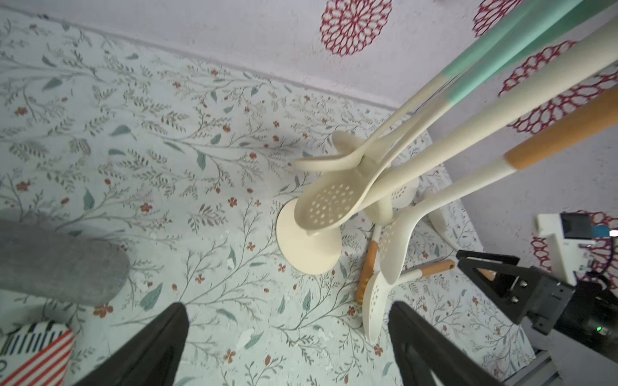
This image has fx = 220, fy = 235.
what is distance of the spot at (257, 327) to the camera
About 31.6 centimetres
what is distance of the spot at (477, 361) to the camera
About 44.5 centimetres
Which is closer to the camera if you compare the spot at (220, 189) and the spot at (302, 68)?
The spot at (220, 189)
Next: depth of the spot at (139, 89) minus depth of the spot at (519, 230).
About -20.0 centimetres
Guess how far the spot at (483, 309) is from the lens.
About 51.1 centimetres
